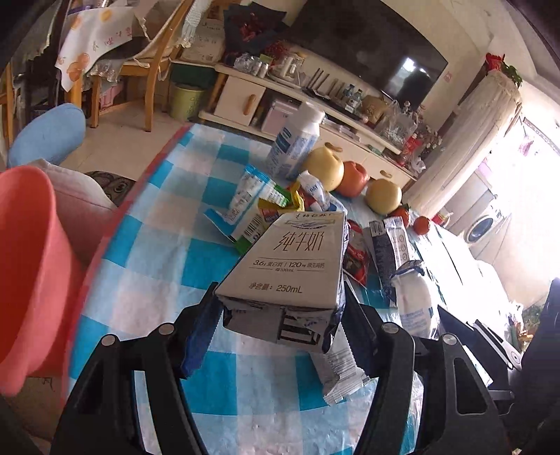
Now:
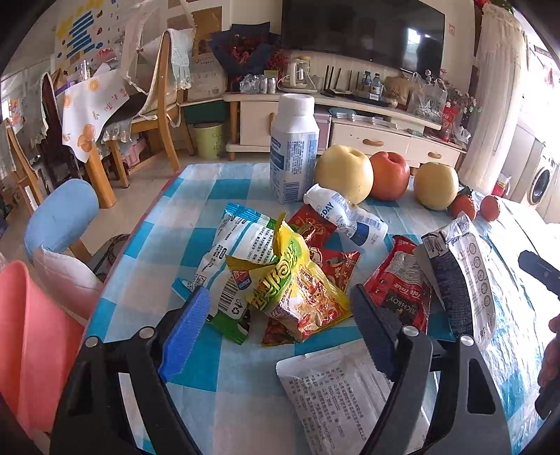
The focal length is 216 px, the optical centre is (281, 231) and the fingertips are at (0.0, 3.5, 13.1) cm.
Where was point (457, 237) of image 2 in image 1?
[392, 228]
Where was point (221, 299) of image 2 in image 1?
[248, 227]
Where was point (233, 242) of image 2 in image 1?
[255, 192]
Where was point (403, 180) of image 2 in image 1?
[361, 185]
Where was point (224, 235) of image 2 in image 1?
[248, 186]
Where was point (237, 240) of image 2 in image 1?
[258, 191]
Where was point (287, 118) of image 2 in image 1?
[303, 120]
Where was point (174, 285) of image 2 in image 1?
[206, 213]
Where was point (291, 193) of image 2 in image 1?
[283, 171]
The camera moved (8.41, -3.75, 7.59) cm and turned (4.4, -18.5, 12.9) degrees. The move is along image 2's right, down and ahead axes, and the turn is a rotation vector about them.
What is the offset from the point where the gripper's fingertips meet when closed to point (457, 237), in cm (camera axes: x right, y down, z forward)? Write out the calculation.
In image 1: (392, 228)
Lens distortion: too large to triangulate
Estimated depth: about 14.7 cm
Right of the camera: about 15.9 cm
Down from the camera: about 0.6 cm
Offset = (right, down, depth) - fingertips = (15.9, 0.6, 14.7) - (0.0, 3.5, 13.1) = (15.9, -2.9, 1.6) cm
Is that point where the fingertips would close? no
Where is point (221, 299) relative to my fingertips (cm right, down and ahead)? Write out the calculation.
In image 1: (248, 227)
Lens distortion: small
Corrected for the turn = (248, 227) rotated by (-4.4, 18.5, -12.9) degrees = (320, 243)
Shift in x = 320 - 221 = 99 px
Pixels from centre = 320 - 281 = 39 px
Depth = (focal length * move right - pixels from centre * move ahead) / shift = (216 * 8.41 - 39 * 7.59) / 99 = (1816.56 - 296.01) / 99 = 1520.55 / 99 = 15.4 cm
Right of the camera: about -4.6 cm
Down from the camera: about 5.2 cm
Offset = (right, down, depth) - fingertips = (-4.6, 5.2, 15.4) - (0.0, 3.5, 13.1) = (-4.6, 1.7, 2.3) cm
Is that point where the fingertips would close? no
